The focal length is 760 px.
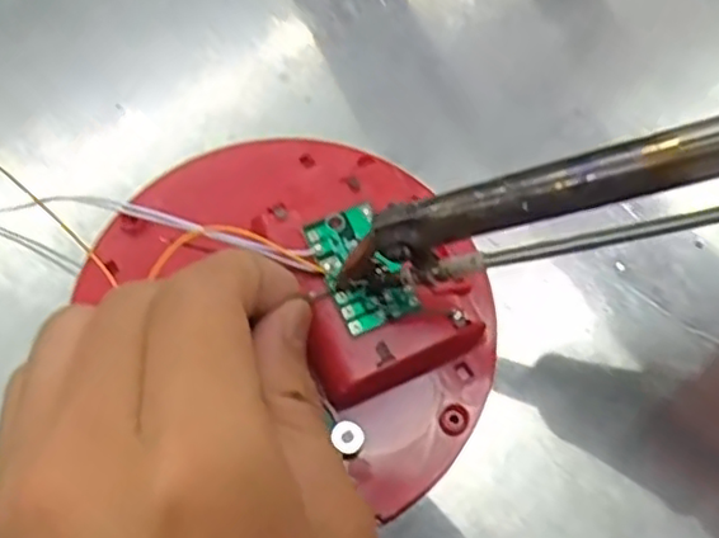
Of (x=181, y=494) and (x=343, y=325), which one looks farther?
(x=343, y=325)

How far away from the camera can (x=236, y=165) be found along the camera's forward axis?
0.791ft

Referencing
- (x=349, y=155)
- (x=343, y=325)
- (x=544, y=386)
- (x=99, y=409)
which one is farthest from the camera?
(x=544, y=386)

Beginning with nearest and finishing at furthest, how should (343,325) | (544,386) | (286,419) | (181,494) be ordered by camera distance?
(181,494) → (286,419) → (343,325) → (544,386)

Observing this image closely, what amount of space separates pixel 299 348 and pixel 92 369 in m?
0.052

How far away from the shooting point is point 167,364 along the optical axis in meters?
0.144

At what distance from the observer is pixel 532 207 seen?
0.546 ft

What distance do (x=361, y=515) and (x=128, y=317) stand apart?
0.221ft

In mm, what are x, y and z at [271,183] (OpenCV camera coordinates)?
(-28, -27, 240)

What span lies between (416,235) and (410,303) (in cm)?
3.2

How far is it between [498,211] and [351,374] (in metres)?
0.062

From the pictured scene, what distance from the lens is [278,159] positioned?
0.245 meters

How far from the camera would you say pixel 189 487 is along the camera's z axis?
0.125m

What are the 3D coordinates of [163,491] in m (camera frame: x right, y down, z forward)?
(-0.032, 0.037, 0.125)

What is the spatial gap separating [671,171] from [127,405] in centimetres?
11.8

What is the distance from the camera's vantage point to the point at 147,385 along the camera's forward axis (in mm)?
143

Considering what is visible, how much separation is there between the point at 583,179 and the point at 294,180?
0.106 m

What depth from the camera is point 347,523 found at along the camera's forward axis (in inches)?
6.47

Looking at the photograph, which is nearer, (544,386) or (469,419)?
(469,419)

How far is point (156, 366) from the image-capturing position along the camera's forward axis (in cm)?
14.6

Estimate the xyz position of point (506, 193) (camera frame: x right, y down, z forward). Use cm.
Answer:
(3.3, -1.7, 16.8)

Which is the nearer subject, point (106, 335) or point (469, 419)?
point (106, 335)

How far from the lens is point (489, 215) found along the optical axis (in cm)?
17.0
